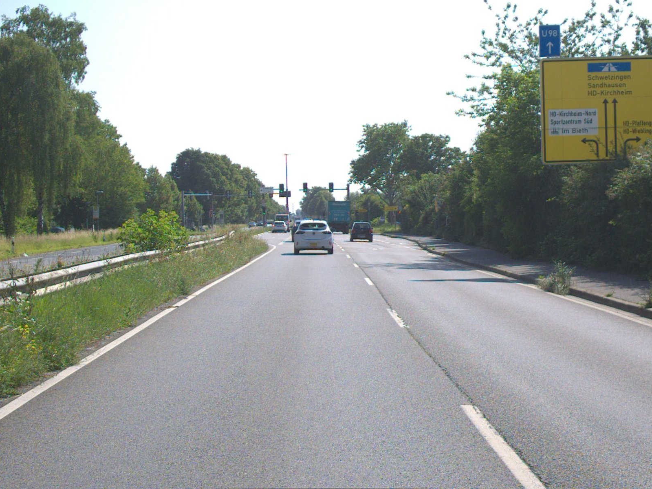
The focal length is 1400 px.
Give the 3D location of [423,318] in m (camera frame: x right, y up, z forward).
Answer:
(1.46, -1.10, 20.88)

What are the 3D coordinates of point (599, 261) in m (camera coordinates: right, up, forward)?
(7.18, -0.45, 36.68)

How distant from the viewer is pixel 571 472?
8492mm

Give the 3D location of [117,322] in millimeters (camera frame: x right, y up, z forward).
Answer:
(-2567, -953, 17182)

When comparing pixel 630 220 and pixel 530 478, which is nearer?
pixel 530 478

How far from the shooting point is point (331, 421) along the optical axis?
34.2 ft

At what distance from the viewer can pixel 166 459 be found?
886cm

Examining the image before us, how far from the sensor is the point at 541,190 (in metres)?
49.8

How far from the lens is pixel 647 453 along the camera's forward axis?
9229mm

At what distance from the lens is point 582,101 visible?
39.8 metres

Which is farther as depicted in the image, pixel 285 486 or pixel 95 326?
pixel 95 326

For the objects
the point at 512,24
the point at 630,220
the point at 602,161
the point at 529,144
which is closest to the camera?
the point at 630,220

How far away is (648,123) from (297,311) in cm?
2035

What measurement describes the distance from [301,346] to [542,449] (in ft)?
23.8

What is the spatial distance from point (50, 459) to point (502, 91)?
44717 mm

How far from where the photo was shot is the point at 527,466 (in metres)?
8.72

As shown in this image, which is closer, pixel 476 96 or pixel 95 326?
pixel 95 326

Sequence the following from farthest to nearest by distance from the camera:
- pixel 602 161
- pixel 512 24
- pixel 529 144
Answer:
pixel 512 24 > pixel 529 144 > pixel 602 161

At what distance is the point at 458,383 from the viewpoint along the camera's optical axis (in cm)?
1293

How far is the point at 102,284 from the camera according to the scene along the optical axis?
20747 millimetres

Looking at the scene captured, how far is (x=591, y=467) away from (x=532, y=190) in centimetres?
4195

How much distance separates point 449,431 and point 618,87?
31.0 m

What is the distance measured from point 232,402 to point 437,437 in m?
2.32
